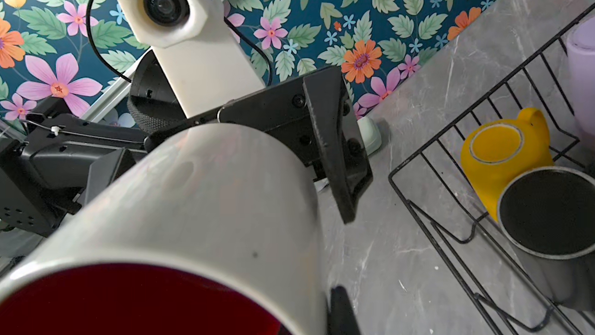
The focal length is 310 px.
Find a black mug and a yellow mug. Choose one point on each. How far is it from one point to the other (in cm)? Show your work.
Black mug: pixel (559, 211), depth ≈ 25.3 cm
Yellow mug: pixel (506, 147), depth ≈ 31.3 cm
Offset across the image ≈ 4.5 cm
Depth offset = 31.3 − 25.3 = 6.0 cm
Total distance = √(offset across the image² + depth offset²) = √(4.5² + 6.0²) = 7.5 cm
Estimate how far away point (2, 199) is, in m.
0.323
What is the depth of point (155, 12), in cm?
15.1
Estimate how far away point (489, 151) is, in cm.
32.4
